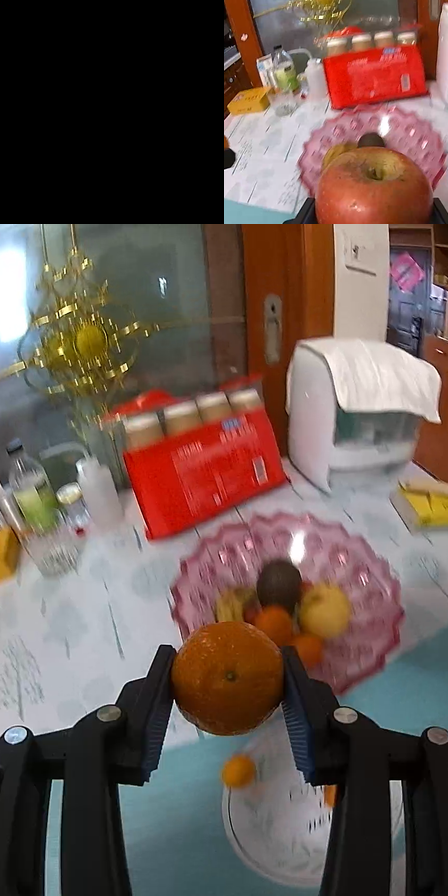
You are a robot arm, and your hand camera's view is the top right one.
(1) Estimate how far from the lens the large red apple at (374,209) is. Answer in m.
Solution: 0.074
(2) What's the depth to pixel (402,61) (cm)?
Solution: 52.5
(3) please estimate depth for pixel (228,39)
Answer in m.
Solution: 1.816
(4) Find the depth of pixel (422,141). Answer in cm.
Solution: 37.4
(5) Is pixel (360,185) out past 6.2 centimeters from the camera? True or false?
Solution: True.
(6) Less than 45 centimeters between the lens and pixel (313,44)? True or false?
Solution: False.
